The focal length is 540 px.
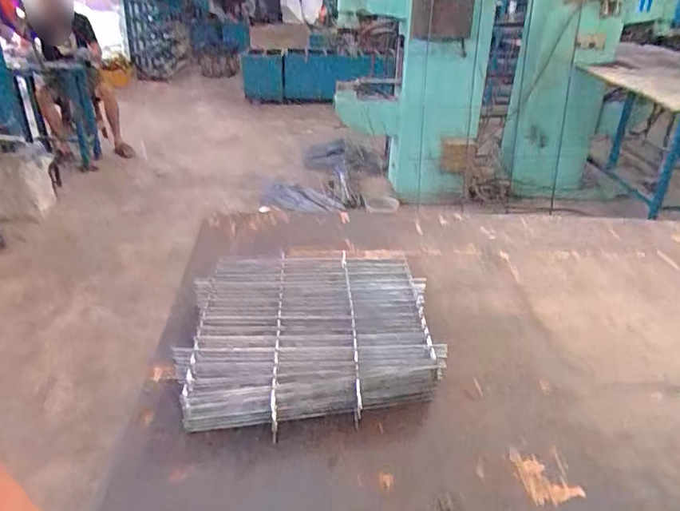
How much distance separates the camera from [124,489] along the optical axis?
2.068ft

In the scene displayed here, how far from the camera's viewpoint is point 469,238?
134.6 centimetres

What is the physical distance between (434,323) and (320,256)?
0.920 feet

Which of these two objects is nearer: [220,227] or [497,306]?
[497,306]

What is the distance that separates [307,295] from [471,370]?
0.964 feet

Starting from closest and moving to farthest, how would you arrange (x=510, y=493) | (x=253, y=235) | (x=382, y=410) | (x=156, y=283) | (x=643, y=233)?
(x=510, y=493)
(x=382, y=410)
(x=253, y=235)
(x=643, y=233)
(x=156, y=283)

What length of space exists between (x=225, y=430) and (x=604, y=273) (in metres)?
0.825

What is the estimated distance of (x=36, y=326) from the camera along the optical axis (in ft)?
7.483

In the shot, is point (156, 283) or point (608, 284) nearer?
point (608, 284)

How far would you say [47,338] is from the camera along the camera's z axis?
2221 millimetres

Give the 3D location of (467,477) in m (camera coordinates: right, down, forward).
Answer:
(0.161, 0.281, 0.688)

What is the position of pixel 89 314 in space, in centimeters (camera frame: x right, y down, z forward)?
(-105.6, 24.8, 229.3)

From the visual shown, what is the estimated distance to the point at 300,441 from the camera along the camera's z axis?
719 millimetres

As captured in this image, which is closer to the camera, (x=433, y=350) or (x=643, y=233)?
(x=433, y=350)

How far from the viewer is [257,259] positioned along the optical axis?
3.360ft

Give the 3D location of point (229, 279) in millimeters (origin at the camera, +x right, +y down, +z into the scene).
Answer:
(-198, 44, 975)

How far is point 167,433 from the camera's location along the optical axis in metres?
0.710

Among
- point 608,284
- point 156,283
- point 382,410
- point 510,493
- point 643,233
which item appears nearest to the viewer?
point 510,493

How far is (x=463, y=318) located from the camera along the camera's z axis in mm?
982

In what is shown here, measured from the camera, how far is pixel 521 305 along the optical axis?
1.009 meters

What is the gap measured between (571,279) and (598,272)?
2.90 inches

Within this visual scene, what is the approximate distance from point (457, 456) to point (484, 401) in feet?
0.377

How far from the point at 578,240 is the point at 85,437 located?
64.25 inches
